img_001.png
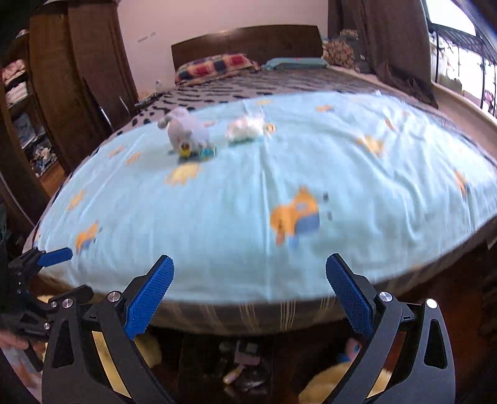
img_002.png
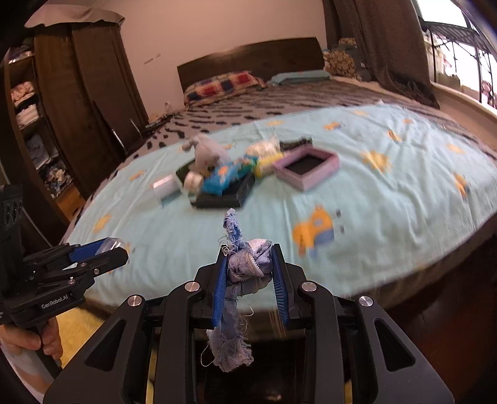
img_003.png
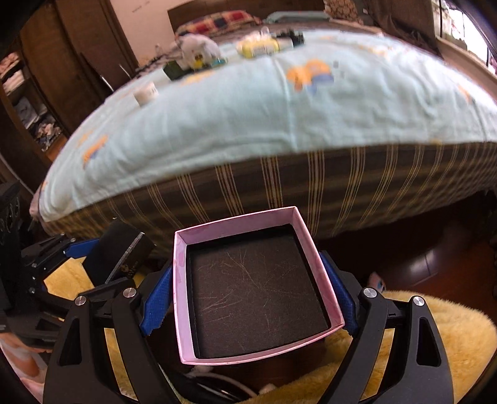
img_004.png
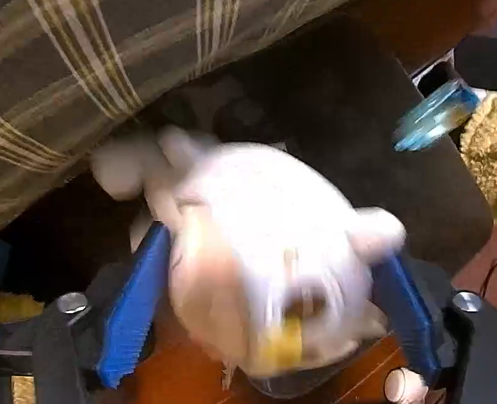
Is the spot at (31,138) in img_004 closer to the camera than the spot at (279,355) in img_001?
yes
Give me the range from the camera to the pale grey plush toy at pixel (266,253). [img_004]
3.2 inches
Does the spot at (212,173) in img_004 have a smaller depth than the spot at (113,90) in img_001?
yes
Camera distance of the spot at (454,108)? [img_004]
5.6 inches
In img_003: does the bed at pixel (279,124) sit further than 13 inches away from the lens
no
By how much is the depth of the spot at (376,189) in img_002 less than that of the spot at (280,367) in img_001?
6.6 inches
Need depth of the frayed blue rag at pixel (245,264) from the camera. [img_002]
4.1 inches
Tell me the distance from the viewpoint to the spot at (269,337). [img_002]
8.9 inches
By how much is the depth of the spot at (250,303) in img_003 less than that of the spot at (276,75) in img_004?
5.4 inches
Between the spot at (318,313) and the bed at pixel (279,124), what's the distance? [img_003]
5.3 inches
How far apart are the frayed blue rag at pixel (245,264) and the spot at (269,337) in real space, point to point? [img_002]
7.9 inches
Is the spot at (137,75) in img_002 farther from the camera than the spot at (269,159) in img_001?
yes
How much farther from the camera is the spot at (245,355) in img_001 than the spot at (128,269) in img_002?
7.4 inches
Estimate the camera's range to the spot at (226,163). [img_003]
6.2 inches
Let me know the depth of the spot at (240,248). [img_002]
4.4 inches
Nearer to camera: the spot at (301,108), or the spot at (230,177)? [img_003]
the spot at (301,108)
